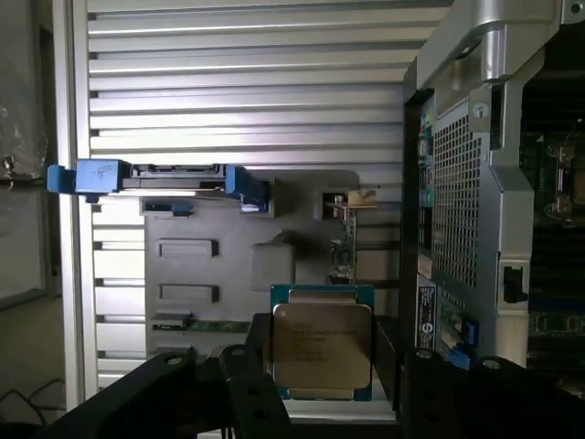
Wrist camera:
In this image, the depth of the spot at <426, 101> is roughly 32.1 cm.
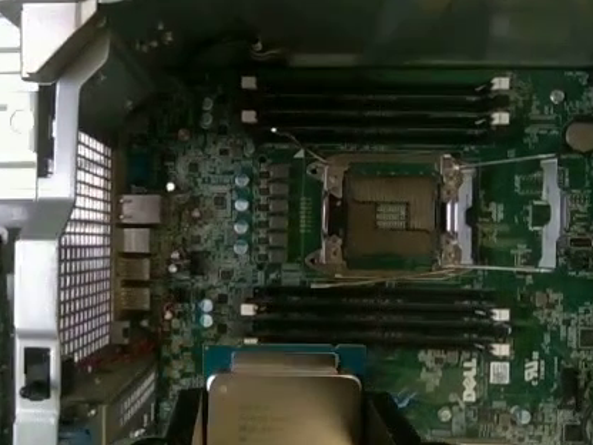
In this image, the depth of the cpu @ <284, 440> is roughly 13.5 cm.
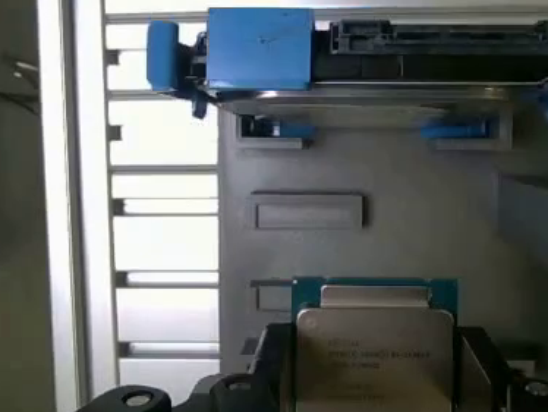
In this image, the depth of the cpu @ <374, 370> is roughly 13.9 cm.
